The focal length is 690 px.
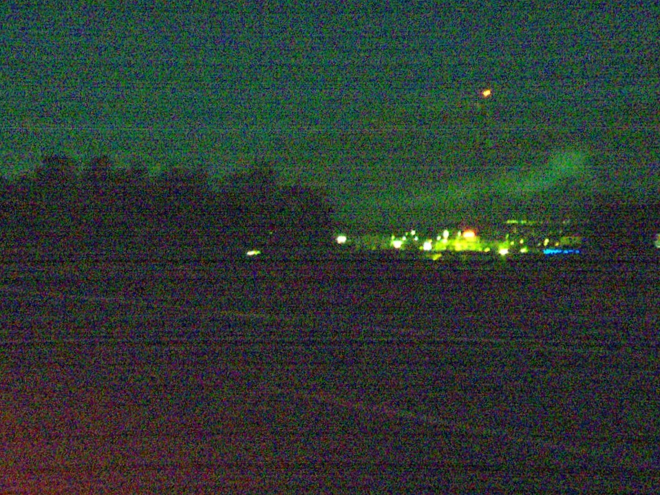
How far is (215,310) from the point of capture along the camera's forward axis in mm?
14896

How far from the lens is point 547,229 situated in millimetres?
43520

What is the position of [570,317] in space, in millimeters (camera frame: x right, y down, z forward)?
(3593, 1014, 10463)

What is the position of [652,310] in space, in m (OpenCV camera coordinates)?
(4.50, 0.85, 9.82)

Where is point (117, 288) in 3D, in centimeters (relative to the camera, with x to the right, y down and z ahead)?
(-565, 104, 1805)

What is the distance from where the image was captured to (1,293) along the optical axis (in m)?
19.7

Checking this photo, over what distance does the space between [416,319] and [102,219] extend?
54486 mm

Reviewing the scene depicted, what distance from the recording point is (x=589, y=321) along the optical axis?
10269mm

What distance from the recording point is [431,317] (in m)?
11.9

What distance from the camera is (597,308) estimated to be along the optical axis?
1028 centimetres

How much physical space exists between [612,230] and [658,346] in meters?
26.7

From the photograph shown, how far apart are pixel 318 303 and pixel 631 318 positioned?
5.86m

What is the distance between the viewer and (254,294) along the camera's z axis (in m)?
14.8

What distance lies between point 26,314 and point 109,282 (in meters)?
4.65

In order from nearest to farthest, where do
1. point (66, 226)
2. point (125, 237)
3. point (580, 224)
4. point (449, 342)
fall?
1. point (449, 342)
2. point (580, 224)
3. point (66, 226)
4. point (125, 237)

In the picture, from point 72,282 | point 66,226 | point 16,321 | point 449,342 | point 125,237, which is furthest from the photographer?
point 125,237

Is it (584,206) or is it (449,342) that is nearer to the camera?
(449,342)

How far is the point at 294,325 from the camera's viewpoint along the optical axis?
470 inches

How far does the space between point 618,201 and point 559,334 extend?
30.3m

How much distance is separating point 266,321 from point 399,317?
239 centimetres

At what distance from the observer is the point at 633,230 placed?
34776 millimetres

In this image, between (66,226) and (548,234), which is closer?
(548,234)

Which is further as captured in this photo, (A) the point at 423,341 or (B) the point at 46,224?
(B) the point at 46,224
